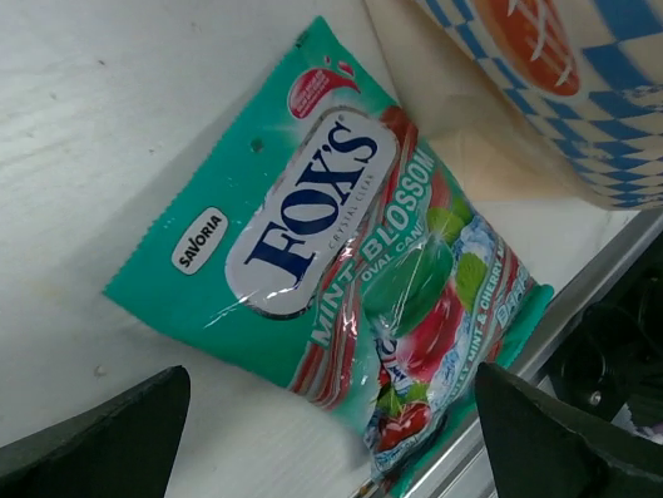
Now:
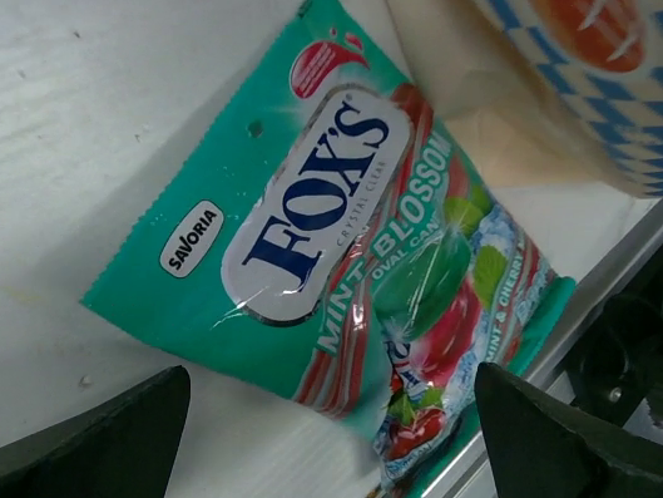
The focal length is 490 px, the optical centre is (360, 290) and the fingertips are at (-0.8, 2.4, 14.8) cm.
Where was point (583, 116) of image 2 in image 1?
[546, 134]
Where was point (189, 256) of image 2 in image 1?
[197, 256]
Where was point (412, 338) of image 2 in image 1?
[399, 335]
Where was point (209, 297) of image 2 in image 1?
[215, 292]
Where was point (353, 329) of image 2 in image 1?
[344, 326]
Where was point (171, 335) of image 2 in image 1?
[180, 325]
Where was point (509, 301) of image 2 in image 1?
[490, 305]
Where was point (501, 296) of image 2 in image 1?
[482, 300]
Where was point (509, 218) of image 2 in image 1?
[489, 228]
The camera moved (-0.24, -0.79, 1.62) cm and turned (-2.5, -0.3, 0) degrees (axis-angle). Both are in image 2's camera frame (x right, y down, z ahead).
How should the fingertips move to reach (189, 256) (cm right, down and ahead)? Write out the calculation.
Match in image 1: (197, 256)
Lens distortion: small
Corrected for the turn = (197, 256) rotated by (2.5, 0.3, 0) degrees = (199, 235)
Disparity in y = 235 - 256 = -21 px
Pixels from centre = 235 - 290 = -55 px
Depth = (focal length · move down - pixels from centre · move ahead) / disparity = (490 · (-0.79) - (-55) · 1.62) / (-21) = (-387.1 - (-89.1)) / (-21) = -298 / (-21) = 14.2 cm
Right of the camera = (x - centre x) · depth / focal length = (189 - 360) · 14.2 / 490 = -5.0 cm
Down from the camera = (y - centre y) · depth / focal length = (256 - 290) · 14.2 / 490 = -1.0 cm
From the fingertips = (right, down, depth) - fingertips = (-5.0, -1.0, 14.2) - (-0.8, 2.4, 14.8) = (-4.2, -3.4, -0.6) cm
Between the fingers? no
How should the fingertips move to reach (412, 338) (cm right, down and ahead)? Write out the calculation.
Match in image 1: (399, 335)
Lens distortion: small
Corrected for the turn = (399, 335) rotated by (2.5, 0.3, 0) degrees = (401, 314)
Disparity in y = 314 - 338 = -24 px
Pixels from centre = 314 - 290 = 24 px
Depth = (focal length · move down - pixels from centre · move ahead) / disparity = (490 · (-0.79) - 24 · 1.62) / (-24) = (-387.1 - 38.88) / (-24) = -425.98 / (-24) = 17.7 cm
Right of the camera = (x - centre x) · depth / focal length = (412 - 360) · 17.7 / 490 = 1.9 cm
Down from the camera = (y - centre y) · depth / focal length = (338 - 290) · 17.7 / 490 = 1.7 cm
From the fingertips = (right, down, depth) - fingertips = (1.9, 1.7, 17.7) - (-0.8, 2.4, 14.8) = (2.7, -0.7, 2.9) cm
Between the fingers? no
